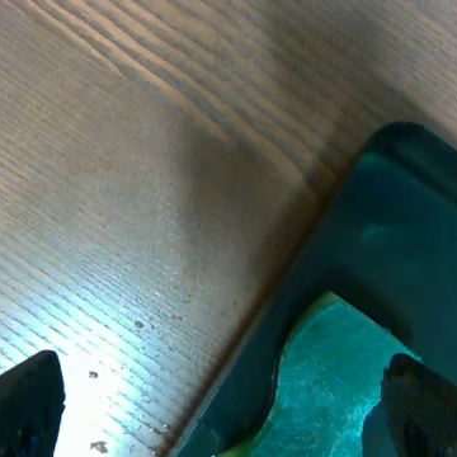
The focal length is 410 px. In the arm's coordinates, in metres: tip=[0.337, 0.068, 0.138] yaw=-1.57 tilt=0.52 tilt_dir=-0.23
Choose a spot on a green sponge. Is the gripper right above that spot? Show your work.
Green sponge: at (340, 349)
Spot straight below the gripper: (188, 297)
Gap right in the image: about 0.081 m
Gap up in the image: about -0.025 m
Image right, in the arm's axes = (cos(yaw), sin(yaw)) = (cos(-1.57), sin(-1.57)) = (0.001, -1.000)
Image up, in the arm's axes = (-sin(yaw), cos(yaw)) = (1.000, 0.001)
Move = gap right * image right + gap up * image up = 0.081 * (0.001, -1.000) + (-0.025) * (1.000, 0.001) = (-0.025, -0.081) m
New position = tip + move = (0.337, 0.068) + (-0.025, -0.081) = (0.312, -0.013) m
Distance to move = sqrt((-0.025)^2 + (-0.081)^2) = 0.085 m
Lined up (within 0.02 m)? 0.085 >= 0.02, so no
